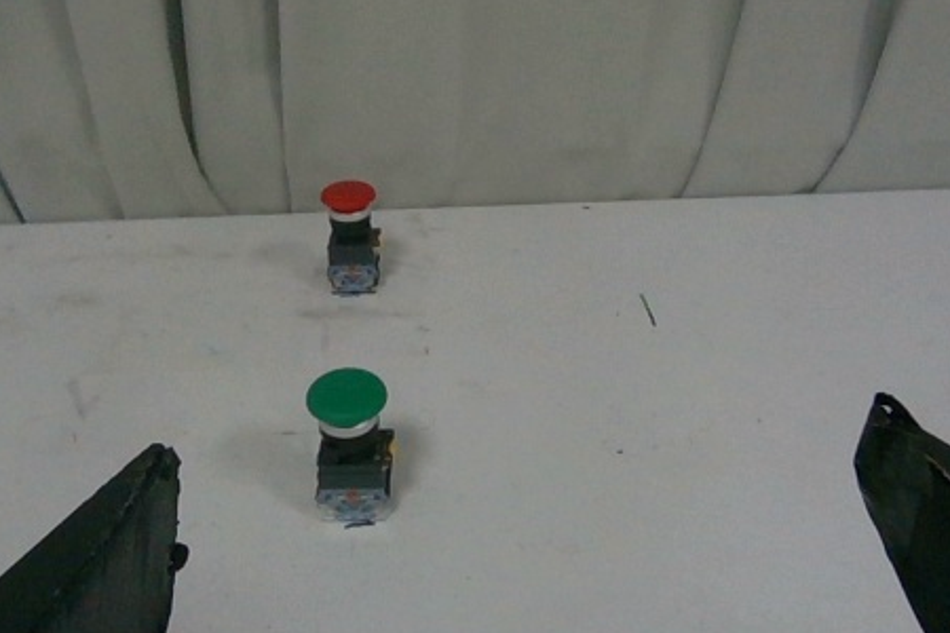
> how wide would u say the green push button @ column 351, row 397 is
Roughly 1.4 inches
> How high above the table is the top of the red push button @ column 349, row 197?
Roughly 2.9 inches
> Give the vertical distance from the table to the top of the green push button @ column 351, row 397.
Roughly 3.1 inches
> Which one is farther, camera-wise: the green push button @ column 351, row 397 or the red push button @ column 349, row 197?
The red push button
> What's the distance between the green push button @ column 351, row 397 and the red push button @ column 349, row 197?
Roughly 8.3 inches
